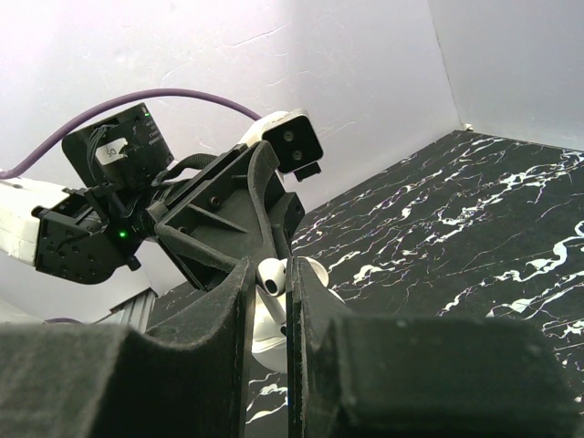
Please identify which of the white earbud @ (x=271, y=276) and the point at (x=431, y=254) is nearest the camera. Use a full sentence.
Weighing the white earbud @ (x=271, y=276) against the point at (x=431, y=254) for camera distance, the nearer is the white earbud @ (x=271, y=276).
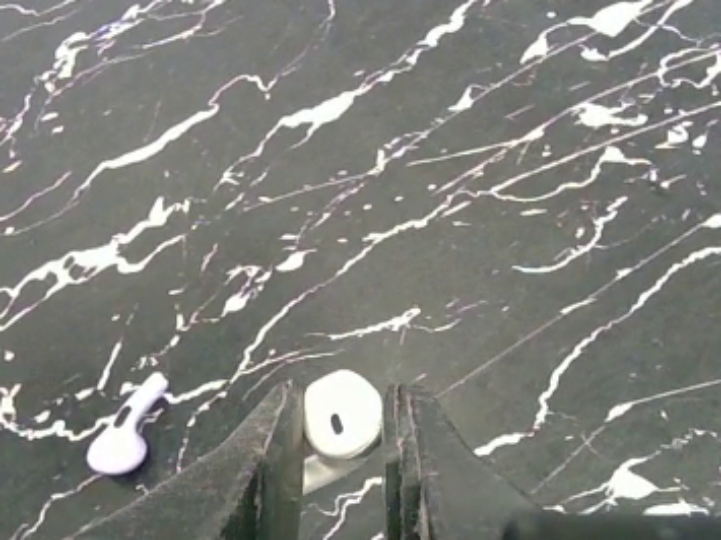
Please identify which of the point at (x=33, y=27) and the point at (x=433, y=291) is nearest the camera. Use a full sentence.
Weighing the point at (x=33, y=27) against the point at (x=433, y=291) for camera distance, the nearer is the point at (x=433, y=291).
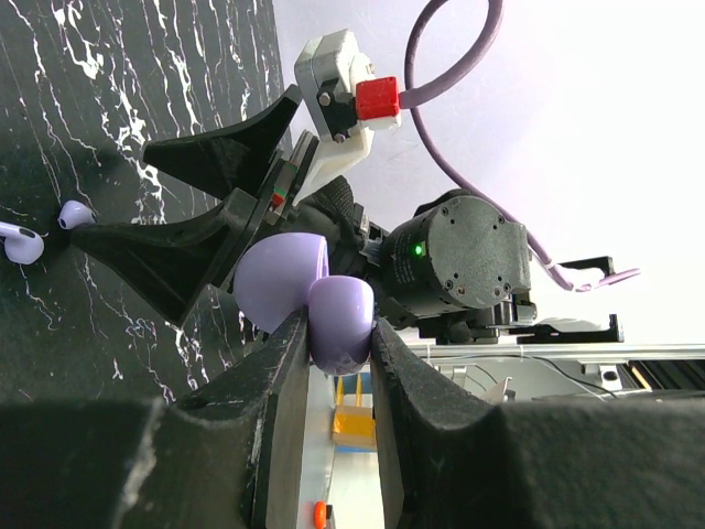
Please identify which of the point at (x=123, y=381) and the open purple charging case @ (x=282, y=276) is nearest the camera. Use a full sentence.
Weighing the point at (x=123, y=381) against the open purple charging case @ (x=282, y=276) for camera distance, the nearer is the open purple charging case @ (x=282, y=276).
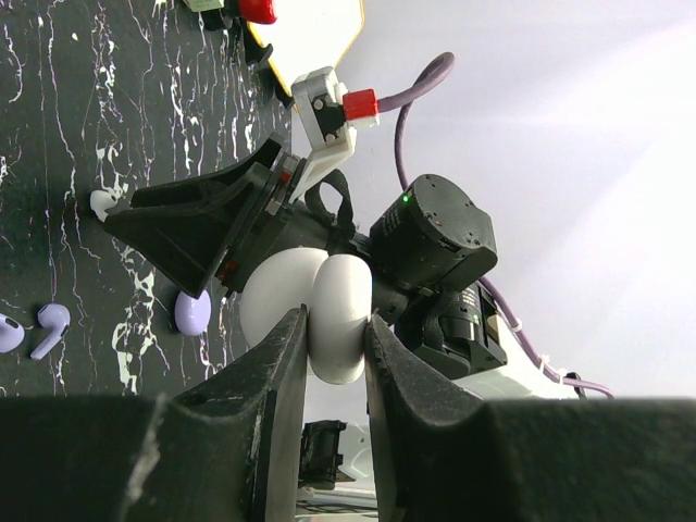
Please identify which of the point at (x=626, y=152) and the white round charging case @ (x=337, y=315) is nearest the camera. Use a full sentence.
Weighing the point at (x=626, y=152) against the white round charging case @ (x=337, y=315) for camera distance, the nearer is the white round charging case @ (x=337, y=315).
